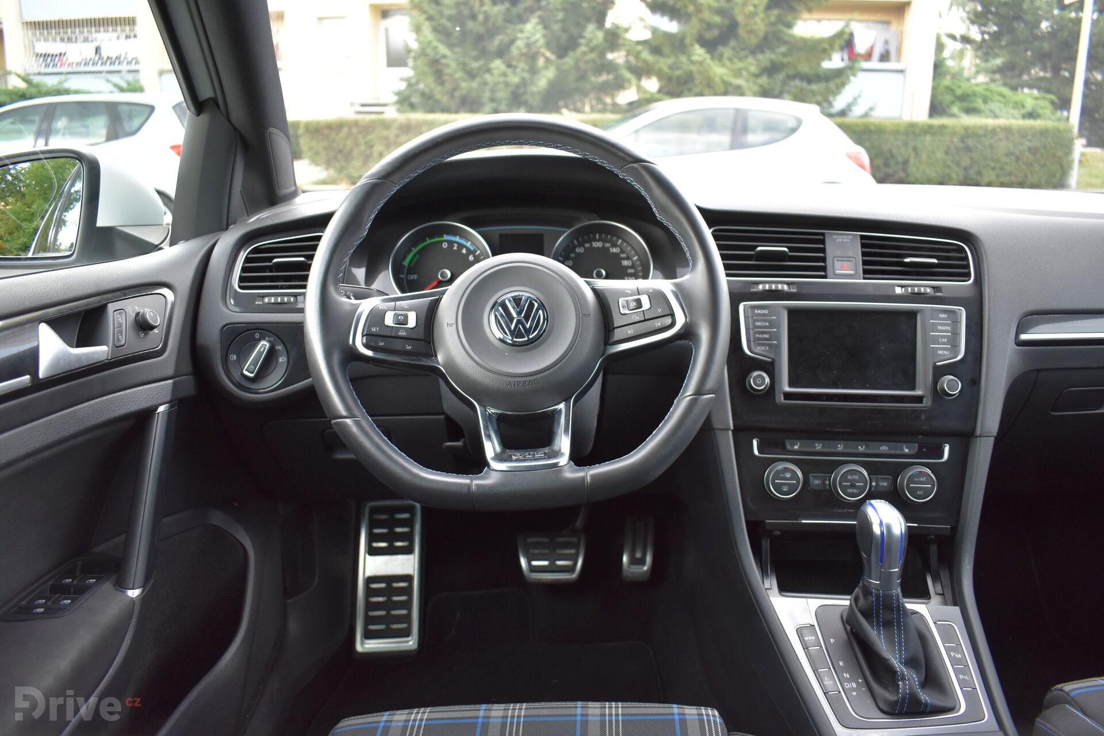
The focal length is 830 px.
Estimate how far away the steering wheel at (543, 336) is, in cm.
75.7
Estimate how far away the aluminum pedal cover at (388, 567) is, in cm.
116.1
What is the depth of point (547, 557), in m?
1.173
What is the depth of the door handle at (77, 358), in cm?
72.9
